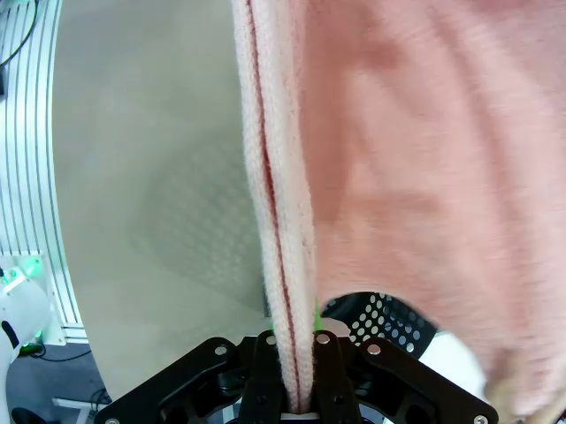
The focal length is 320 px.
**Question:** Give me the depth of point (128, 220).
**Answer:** The depth is 18.8 in.

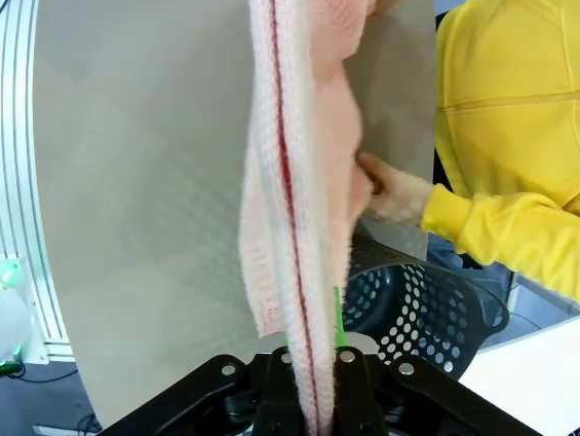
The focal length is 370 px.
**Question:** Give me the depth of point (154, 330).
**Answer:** The depth is 21.0 in.

